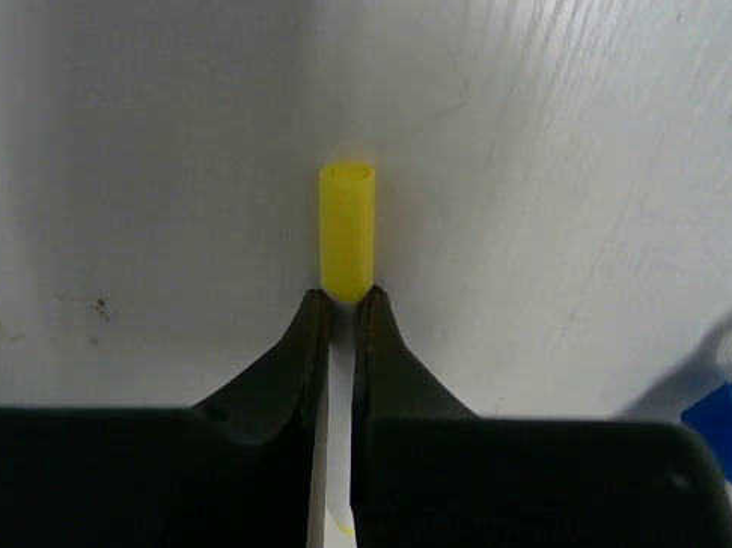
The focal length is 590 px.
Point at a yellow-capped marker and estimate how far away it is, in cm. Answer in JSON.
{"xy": [347, 222], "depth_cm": 13.0}
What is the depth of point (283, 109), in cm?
12.3
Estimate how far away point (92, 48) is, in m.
0.12
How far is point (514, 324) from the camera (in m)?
0.15
